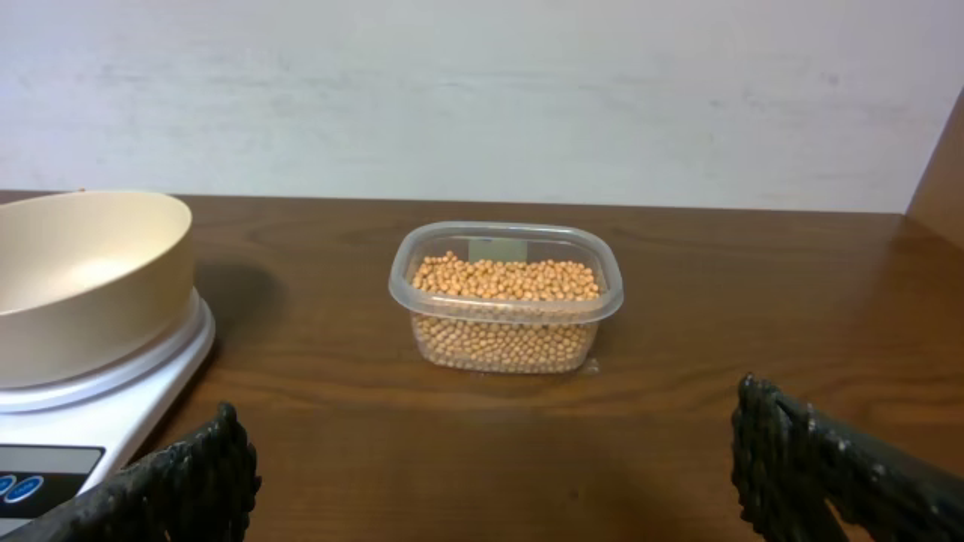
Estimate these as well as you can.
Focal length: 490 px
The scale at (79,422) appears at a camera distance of 28.0 centimetres.
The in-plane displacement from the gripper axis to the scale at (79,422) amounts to 23.1 centimetres left and 12.6 centimetres down.
